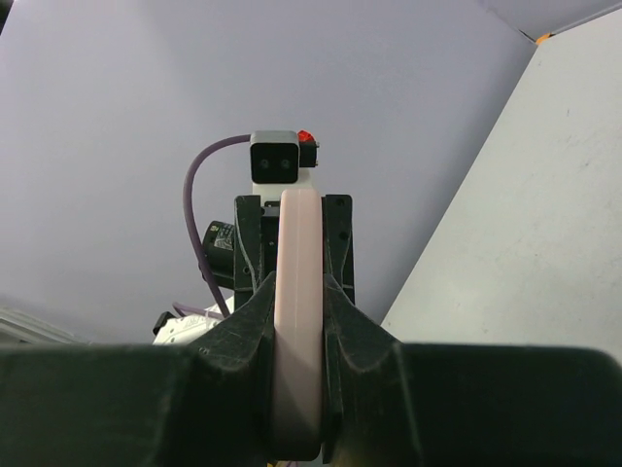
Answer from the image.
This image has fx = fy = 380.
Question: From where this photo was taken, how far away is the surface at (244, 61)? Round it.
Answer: 76 cm

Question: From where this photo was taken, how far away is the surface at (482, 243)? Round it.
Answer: 66 cm

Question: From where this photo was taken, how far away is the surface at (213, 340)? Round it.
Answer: 8 cm

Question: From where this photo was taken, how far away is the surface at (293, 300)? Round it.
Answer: 10 cm

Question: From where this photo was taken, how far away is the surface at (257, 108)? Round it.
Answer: 78 cm

